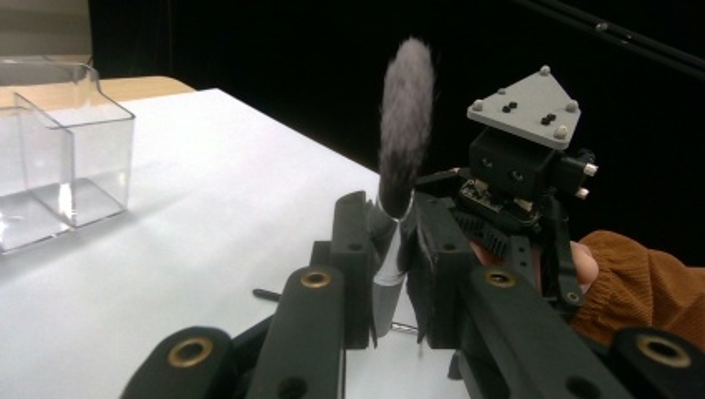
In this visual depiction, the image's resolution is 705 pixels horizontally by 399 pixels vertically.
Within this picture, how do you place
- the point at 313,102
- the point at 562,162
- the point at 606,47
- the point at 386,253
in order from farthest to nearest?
the point at 313,102 > the point at 606,47 > the point at 562,162 > the point at 386,253

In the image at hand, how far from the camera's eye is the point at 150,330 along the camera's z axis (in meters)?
0.223

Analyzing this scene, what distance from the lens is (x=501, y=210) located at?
208 millimetres

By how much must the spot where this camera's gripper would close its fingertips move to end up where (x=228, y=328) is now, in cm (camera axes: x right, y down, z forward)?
(-9.4, 8.0, 13.1)

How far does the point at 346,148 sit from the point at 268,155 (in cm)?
62.8

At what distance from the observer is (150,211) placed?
0.305 metres

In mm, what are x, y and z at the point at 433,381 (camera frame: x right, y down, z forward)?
(60, 136, 268)

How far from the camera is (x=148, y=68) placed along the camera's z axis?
4.070 ft

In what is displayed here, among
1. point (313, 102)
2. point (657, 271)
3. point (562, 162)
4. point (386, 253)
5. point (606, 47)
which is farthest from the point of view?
point (313, 102)

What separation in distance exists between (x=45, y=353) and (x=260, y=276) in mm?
136

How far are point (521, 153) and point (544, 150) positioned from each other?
0.012 meters

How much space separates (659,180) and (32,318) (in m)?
1.116

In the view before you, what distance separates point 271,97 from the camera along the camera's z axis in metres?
1.127

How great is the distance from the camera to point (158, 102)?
47.2cm

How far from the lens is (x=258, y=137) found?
0.493 meters

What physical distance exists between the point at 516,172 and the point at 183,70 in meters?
1.339

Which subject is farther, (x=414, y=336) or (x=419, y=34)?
(x=419, y=34)

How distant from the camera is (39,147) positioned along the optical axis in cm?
21.0

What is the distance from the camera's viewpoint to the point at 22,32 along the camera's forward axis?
121.2 cm

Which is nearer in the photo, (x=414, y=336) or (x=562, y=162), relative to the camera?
(x=562, y=162)

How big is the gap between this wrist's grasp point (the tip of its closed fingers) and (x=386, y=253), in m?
0.025

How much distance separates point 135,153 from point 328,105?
74.3cm

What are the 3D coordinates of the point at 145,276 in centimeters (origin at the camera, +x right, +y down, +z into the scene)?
(-14.6, 5.4, 25.2)

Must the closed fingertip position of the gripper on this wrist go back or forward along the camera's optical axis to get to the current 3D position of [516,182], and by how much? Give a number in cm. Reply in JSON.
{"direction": "forward", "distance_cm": 8.4}

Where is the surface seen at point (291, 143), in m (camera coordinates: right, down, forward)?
(-0.087, -0.080, 0.514)

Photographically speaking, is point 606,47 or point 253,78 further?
point 253,78

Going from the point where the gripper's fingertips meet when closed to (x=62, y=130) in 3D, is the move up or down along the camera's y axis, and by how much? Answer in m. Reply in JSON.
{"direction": "up", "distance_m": 0.049}
